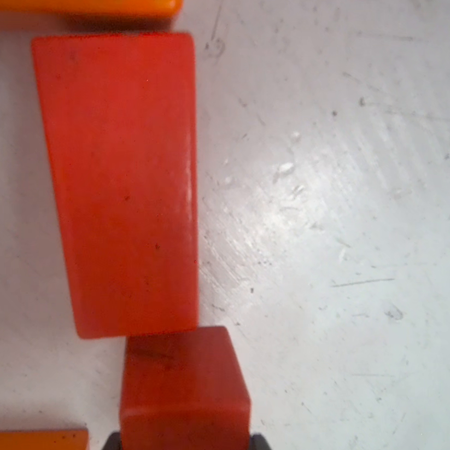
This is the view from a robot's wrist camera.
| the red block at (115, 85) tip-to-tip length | 5.9 cm |
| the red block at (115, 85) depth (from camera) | 6.8 cm |
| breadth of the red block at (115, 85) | 2.9 cm |
